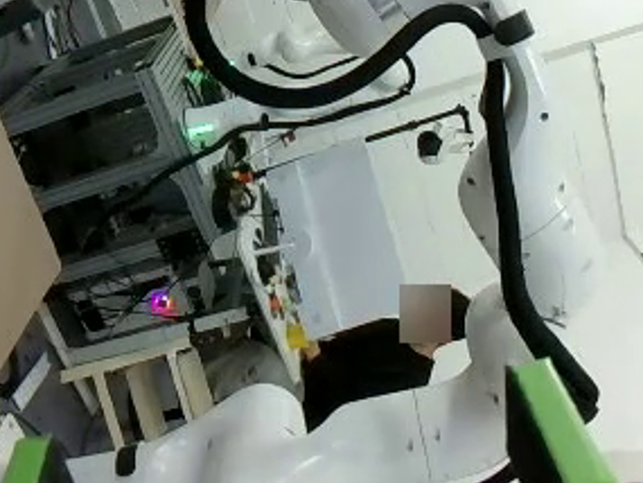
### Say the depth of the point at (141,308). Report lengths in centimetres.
267.1 cm from the camera.

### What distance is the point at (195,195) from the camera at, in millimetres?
Somewhere near 2377 mm.

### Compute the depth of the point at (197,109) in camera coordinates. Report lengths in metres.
Around 2.386 m.

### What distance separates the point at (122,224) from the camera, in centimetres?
That's 259.2 cm.

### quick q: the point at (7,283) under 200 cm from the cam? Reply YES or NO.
YES

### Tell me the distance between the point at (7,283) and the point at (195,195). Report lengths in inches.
60.7 in

